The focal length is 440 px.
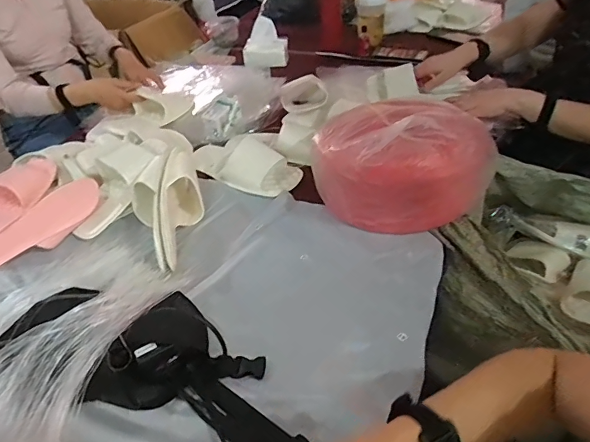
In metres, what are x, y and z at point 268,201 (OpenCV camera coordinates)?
(-0.051, -0.038, 0.845)

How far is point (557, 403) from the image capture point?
0.38m

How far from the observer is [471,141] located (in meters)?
0.70

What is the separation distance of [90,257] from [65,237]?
8.0cm

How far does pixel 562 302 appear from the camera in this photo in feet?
2.57

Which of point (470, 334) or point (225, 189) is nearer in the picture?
point (470, 334)

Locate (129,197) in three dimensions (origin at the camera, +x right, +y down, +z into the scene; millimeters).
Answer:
(-311, -43, 815)

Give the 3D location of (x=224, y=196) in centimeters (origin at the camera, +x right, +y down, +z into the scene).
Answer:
(-13.8, -4.8, 85.1)

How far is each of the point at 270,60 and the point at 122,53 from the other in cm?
45.1

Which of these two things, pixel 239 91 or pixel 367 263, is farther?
pixel 239 91

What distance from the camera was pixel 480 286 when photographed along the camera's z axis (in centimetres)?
69.8

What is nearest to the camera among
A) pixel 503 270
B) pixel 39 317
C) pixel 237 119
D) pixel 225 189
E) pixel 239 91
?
pixel 39 317

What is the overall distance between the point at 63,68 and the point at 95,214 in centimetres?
75.4

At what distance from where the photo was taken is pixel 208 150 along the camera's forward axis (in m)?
0.99

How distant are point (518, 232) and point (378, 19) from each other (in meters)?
0.84

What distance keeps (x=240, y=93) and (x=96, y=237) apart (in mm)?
653

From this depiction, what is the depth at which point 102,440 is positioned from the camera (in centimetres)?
49.0

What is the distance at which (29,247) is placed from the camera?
2.486 ft

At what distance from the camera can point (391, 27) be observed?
172.1 cm

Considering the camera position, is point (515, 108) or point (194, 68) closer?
point (515, 108)

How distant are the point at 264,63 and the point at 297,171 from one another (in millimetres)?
650

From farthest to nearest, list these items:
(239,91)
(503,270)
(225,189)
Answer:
(239,91)
(225,189)
(503,270)

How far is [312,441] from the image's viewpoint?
1.552ft
